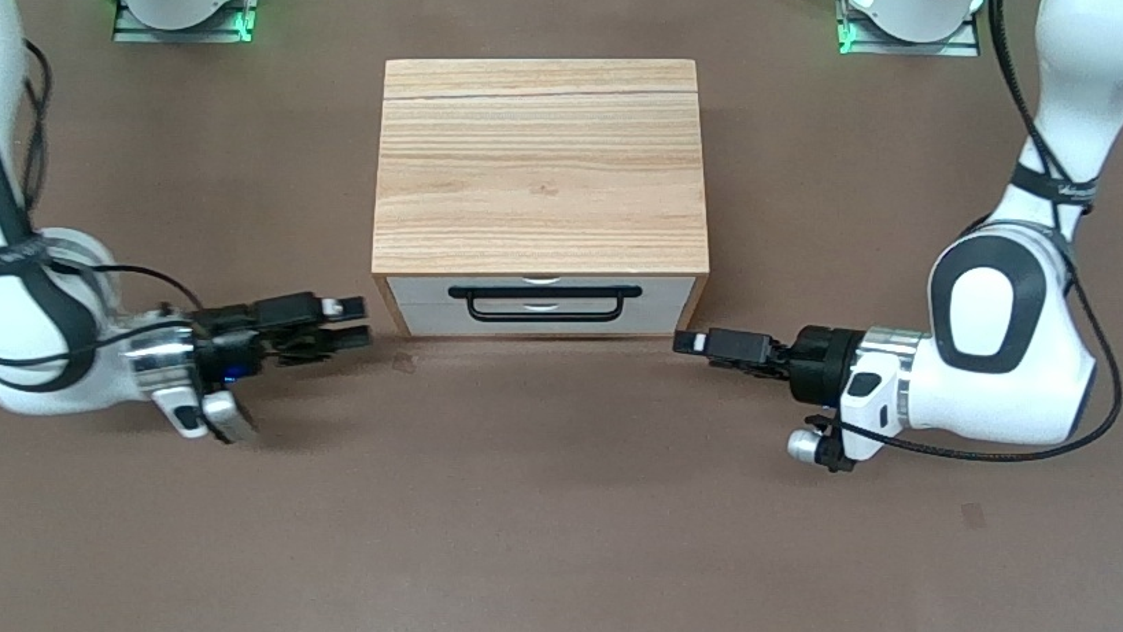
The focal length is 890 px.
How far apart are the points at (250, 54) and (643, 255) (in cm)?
68.7
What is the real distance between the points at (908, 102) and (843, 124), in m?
0.098
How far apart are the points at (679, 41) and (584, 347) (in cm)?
47.7
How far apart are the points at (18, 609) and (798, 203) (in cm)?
106.5
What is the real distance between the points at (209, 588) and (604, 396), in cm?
51.0
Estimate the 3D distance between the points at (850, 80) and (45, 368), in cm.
105.0
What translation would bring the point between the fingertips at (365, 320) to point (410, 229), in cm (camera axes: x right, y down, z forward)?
4.6, -9.4, 0.3
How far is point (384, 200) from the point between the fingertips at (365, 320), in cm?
12.8
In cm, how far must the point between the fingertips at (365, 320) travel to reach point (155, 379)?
20.8
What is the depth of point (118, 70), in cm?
124.9
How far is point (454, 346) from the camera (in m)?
1.119
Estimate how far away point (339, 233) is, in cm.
116.9
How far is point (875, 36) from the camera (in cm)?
126.8
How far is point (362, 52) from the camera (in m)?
1.261
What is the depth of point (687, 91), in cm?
98.4
